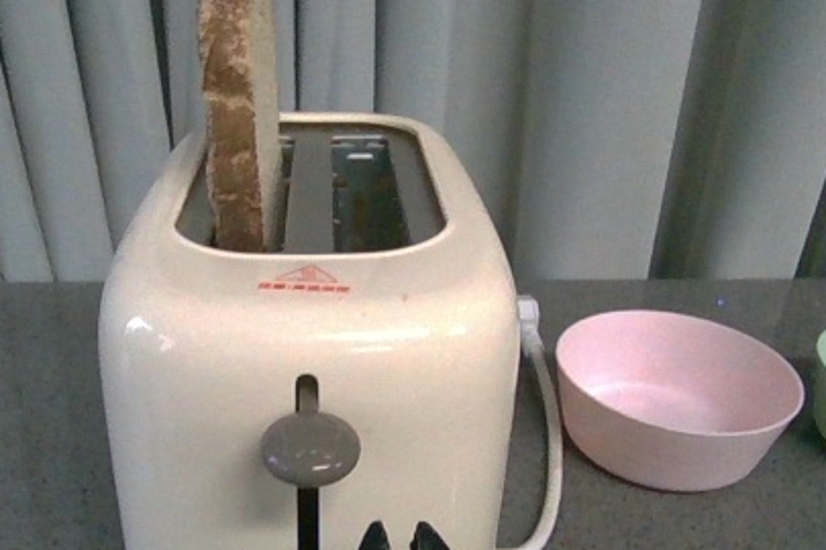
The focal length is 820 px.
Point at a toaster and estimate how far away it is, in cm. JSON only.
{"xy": [306, 392], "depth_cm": 20.8}
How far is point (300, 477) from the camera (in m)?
0.186
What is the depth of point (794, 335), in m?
0.537
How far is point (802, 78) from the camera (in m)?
0.520
